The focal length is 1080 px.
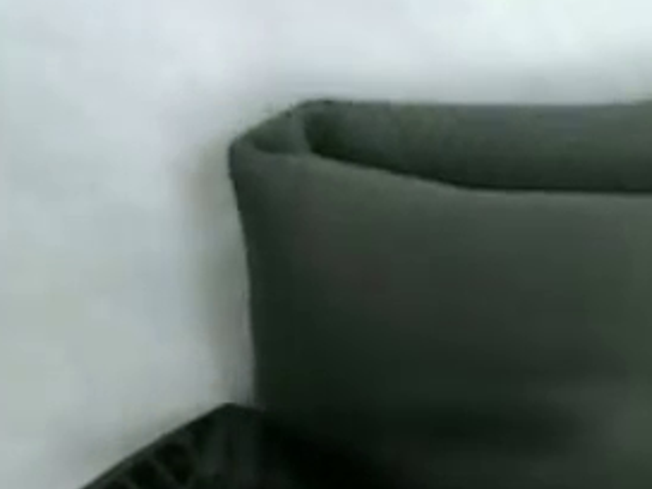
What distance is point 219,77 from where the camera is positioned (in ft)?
0.377

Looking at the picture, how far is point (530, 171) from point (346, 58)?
0.024 m

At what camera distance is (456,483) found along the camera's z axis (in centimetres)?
13.3

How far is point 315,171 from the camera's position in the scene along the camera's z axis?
119mm

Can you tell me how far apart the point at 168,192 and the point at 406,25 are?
3.1 centimetres

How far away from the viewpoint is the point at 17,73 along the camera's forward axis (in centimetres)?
11.4

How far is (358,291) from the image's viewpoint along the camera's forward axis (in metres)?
0.124

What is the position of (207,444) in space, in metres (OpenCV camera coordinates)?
(-0.014, 0.023, 0.123)

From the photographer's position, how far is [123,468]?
115 millimetres

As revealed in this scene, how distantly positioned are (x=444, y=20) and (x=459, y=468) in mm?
54

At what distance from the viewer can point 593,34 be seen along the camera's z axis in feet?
0.377

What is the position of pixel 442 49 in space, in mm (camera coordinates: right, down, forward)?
(12, -21, 115)

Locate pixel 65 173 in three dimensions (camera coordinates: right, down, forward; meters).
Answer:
(-0.028, -0.008, 0.118)

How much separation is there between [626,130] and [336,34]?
33mm

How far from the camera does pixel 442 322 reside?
0.411 ft

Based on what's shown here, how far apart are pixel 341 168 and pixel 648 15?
36mm

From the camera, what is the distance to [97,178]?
0.118 metres

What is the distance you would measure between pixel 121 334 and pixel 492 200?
4.5cm
